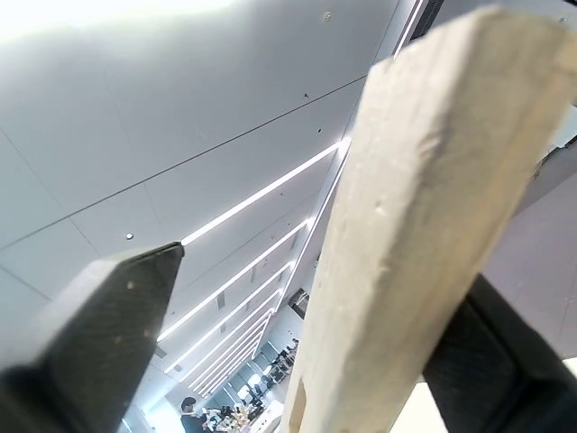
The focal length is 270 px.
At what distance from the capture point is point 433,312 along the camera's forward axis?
0.215ft

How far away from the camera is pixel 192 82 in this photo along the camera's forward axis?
1.656 m

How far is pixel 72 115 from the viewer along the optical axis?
1.389 meters

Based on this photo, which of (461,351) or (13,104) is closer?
(461,351)

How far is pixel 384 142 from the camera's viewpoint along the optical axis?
68 mm

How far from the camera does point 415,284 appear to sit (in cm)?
6.2

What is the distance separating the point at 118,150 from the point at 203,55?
751 mm

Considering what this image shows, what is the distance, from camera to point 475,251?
61 mm

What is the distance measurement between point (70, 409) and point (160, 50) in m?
1.833

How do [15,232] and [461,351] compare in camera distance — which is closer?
[461,351]

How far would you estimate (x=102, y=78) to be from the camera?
137.3cm

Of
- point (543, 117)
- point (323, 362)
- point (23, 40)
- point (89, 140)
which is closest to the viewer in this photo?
point (543, 117)

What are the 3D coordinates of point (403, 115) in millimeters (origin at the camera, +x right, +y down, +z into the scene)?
(26, -25, 61)

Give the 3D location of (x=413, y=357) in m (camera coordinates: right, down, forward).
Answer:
(0.032, 0.033, 0.071)

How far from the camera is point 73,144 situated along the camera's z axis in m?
1.472

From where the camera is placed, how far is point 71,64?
4.139 ft

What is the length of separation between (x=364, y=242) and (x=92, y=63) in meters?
1.763

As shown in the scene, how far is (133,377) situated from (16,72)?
67.76 inches

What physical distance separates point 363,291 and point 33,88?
1.780m

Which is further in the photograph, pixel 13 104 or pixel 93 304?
pixel 13 104

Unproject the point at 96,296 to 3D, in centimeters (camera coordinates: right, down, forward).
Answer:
(-4.8, 1.7, 6.9)

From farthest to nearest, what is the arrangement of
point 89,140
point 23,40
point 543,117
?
point 89,140 → point 23,40 → point 543,117
